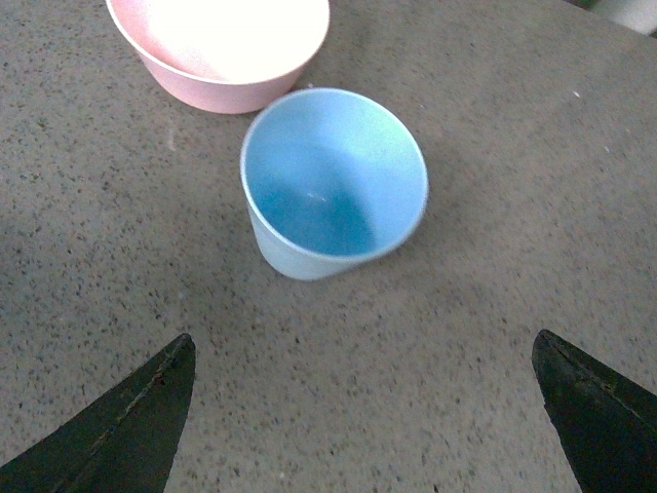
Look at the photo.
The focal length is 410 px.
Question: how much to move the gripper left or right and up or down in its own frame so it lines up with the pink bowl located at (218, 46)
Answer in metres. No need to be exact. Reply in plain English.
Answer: To center the pink bowl located at (218, 46) on the tool axis, the gripper moves 0.08 metres left and 0.05 metres up.

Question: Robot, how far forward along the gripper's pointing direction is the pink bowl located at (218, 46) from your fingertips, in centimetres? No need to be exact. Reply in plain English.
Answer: The forward distance from the fingertips along the gripper's axis to the pink bowl located at (218, 46) is 22 centimetres.

